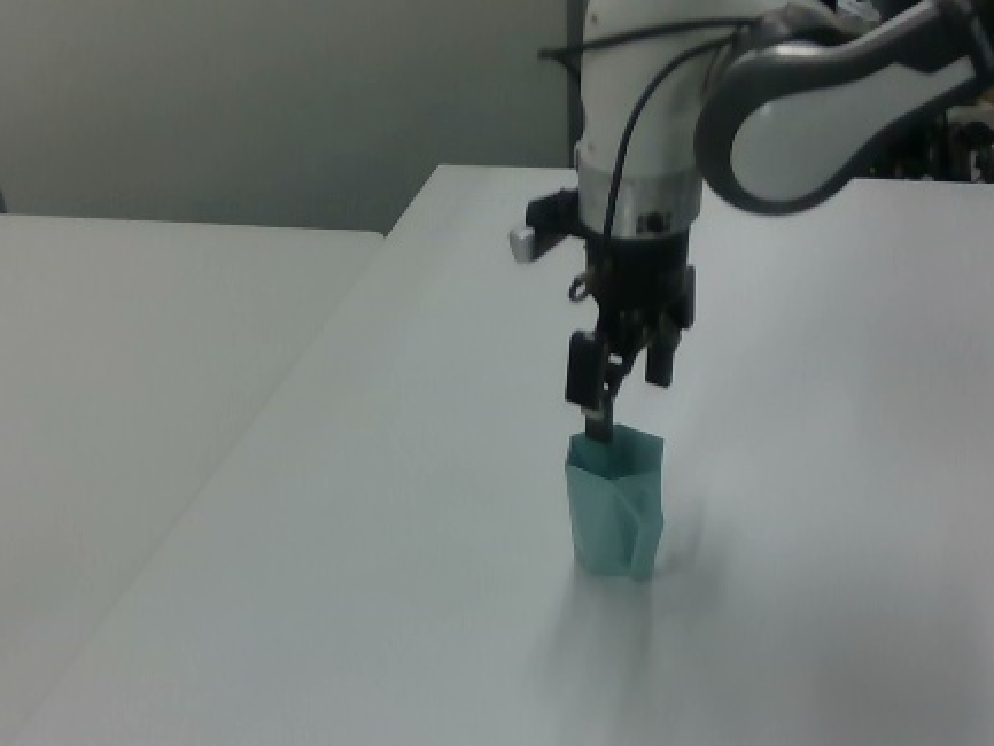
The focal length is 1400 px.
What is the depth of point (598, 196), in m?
0.989
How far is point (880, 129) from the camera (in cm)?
84.2
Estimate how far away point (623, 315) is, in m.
1.046
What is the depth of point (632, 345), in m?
1.062
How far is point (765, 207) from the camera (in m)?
0.878
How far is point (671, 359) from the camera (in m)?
1.137
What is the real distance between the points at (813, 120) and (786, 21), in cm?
10.8
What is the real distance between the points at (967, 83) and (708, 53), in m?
0.172
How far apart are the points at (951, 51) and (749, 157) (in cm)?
12.4
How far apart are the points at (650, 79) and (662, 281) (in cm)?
15.6
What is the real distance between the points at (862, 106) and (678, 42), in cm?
13.6
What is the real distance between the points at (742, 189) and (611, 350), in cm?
22.3
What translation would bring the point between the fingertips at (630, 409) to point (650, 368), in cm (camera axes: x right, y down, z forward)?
2.1, -3.6, 2.0
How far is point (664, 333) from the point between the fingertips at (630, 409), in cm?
6.8
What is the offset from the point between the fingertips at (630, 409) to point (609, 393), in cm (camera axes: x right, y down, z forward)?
-2.8, -0.6, -6.6
